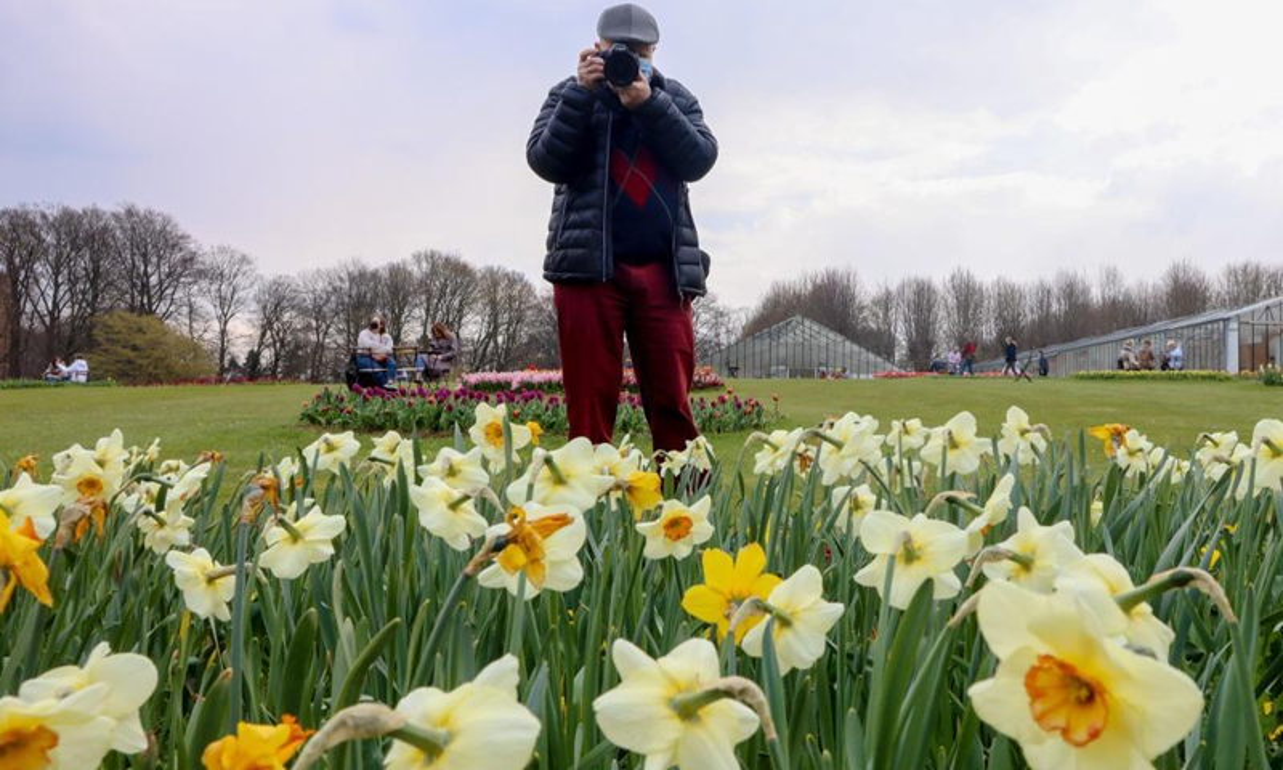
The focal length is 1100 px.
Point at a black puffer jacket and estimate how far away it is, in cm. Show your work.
Pixel: (587, 175)
Edges: (602, 279), (656, 71)
Apparent span = √((656 − 602)² + (279 − 71)²) = 215 px
Real span ≈ 78.1 cm
Depth = focal length × real span / apparent span = 1100 × 78.1 / 215 = 399.6 cm
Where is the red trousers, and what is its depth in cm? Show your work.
Pixel: (648, 348)
Edges: (616, 263), (655, 449)
Apparent span = √((655 − 616)² + (449 − 263)²) = 190 px
Real span ≈ 70.8 cm
Depth = focal length × real span / apparent span = 1100 × 70.8 / 190 = 409.9 cm
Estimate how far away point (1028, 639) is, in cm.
179.6
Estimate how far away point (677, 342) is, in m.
4.11
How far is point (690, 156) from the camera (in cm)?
394.7
